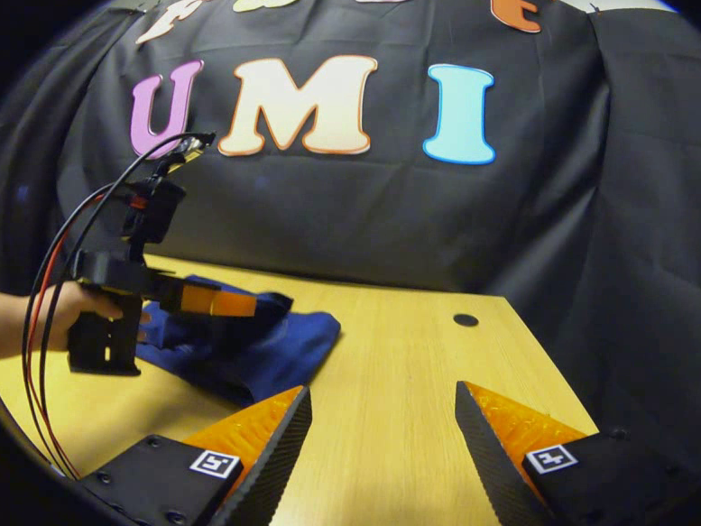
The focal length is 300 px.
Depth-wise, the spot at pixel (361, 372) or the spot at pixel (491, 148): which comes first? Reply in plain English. The spot at pixel (361, 372).
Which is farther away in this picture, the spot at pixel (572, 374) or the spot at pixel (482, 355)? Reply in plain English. The farther one is the spot at pixel (572, 374).
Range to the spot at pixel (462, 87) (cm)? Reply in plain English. It's roughly 53.2 cm from the lens.
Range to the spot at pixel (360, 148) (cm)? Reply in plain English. It's roughly 61.7 cm from the lens.
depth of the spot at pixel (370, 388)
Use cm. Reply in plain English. 38.4 cm.
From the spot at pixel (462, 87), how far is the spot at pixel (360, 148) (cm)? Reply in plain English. Just about 31.0 cm.
